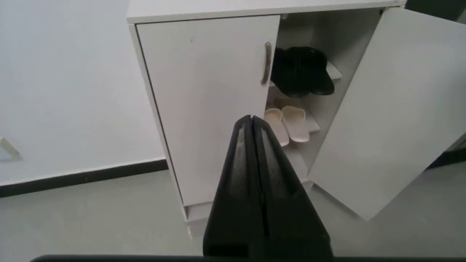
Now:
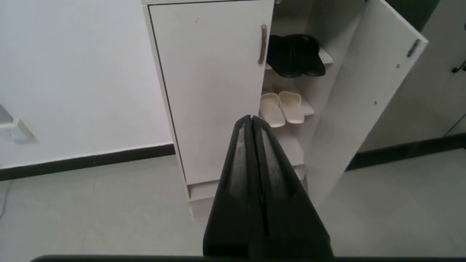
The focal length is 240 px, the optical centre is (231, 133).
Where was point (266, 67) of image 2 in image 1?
[270, 85]
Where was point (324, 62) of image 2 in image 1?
[332, 77]
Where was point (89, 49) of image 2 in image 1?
[76, 64]
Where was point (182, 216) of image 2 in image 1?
[179, 238]
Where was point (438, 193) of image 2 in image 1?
[450, 210]
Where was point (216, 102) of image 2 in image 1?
[214, 124]
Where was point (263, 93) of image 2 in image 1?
[266, 110]
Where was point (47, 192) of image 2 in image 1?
[35, 212]
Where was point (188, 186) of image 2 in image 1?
[186, 207]
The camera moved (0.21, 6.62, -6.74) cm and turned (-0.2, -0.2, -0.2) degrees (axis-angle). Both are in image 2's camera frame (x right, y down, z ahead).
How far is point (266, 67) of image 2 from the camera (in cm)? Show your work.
In image 1: (270, 85)
Lens distortion: small
With the camera's turn undone = (270, 85) rotated by (0.2, 0.2, 0.2) degrees = (271, 84)
Shift in y = 84 − 67 = 17 px
Pixels from centre = 84 − 133 = -49 px
Depth = (focal length × move down − pixels from centre × move ahead) / shift = (240 × 6.62 − (-49) × (-6.74)) / 17 = (1588.8 − 330.26) / 17 = 1258.54 / 17 = 74.0 cm
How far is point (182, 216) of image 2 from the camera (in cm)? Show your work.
In image 1: (179, 238)
Lens distortion: small
With the camera's turn undone = (179, 238) rotated by (0.2, 0.2, 0.2) degrees = (180, 237)
Shift in y = 237 − 216 = 21 px
Pixels from centre = 237 − 133 = 104 px
Depth = (focal length × move down − pixels from centre × move ahead) / shift = (240 × 6.62 − 104 × (-6.74)) / 21 = (1588.8 − (-700.96)) / 21 = 2289.76 / 21 = 109.0 cm
